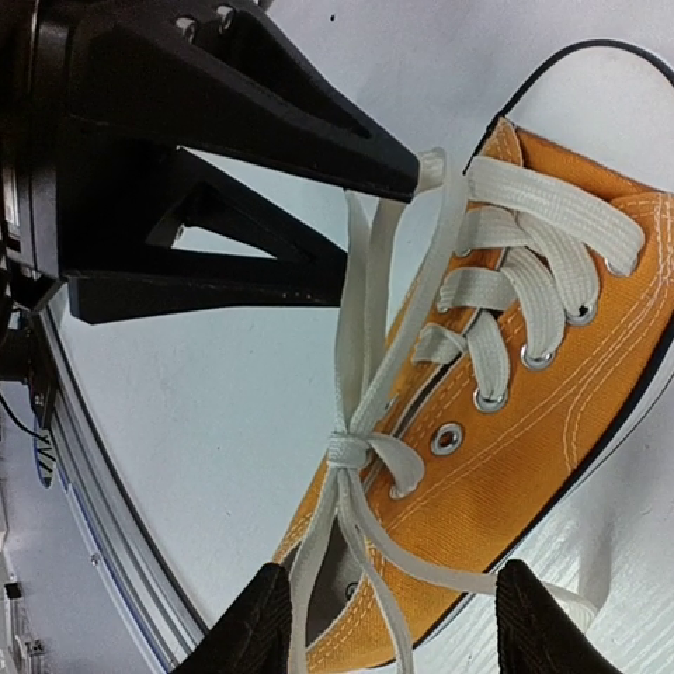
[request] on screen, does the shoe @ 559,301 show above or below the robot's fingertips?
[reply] In the photo, the shoe @ 559,301 is above the robot's fingertips.
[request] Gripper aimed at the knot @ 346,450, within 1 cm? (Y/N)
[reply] N
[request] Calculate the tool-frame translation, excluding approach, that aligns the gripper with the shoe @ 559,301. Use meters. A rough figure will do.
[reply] It's 0.04 m right and 0.04 m up.
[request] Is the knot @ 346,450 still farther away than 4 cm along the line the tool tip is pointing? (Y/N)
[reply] N
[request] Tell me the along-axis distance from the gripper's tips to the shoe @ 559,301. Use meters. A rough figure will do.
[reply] Close to 0.05 m.
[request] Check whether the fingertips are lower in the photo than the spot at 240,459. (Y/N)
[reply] Y.
